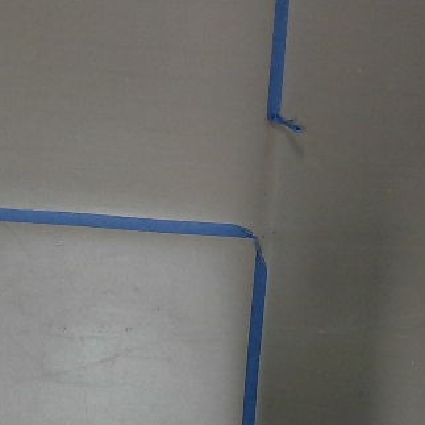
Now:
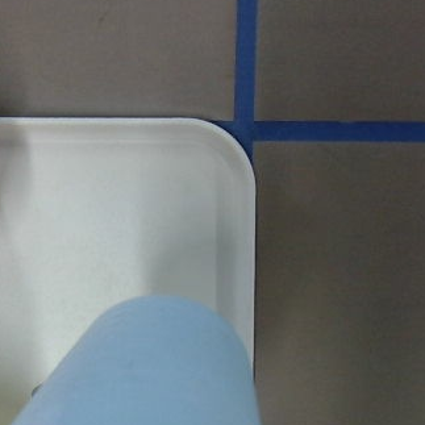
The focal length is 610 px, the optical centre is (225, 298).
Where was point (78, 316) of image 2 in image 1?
out of view
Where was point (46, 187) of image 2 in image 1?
out of view
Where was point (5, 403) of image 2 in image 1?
out of view
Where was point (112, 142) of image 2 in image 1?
out of view
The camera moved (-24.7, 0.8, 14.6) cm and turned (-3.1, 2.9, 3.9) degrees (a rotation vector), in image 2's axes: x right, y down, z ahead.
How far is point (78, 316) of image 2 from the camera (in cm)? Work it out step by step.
Match in image 1: out of view, so can't triangulate
Depth: about 32.0 cm
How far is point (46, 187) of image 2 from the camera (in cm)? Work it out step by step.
Match in image 1: out of view, so can't triangulate
Depth: about 30.6 cm
